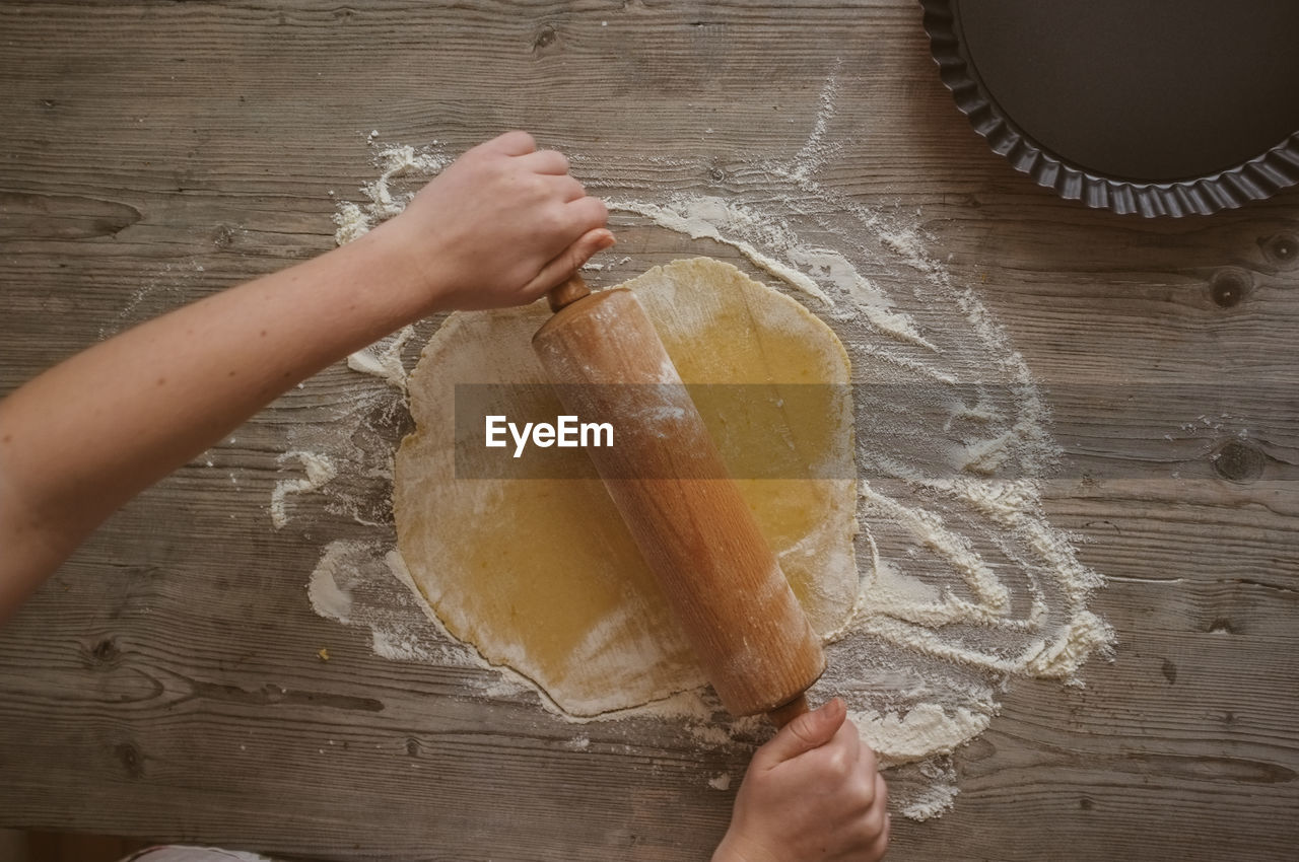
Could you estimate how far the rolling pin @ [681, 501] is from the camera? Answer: approx. 19.7 inches
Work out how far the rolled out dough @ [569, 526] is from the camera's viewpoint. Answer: approx. 22.4 inches
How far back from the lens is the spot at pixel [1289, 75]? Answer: approx. 21.4 inches
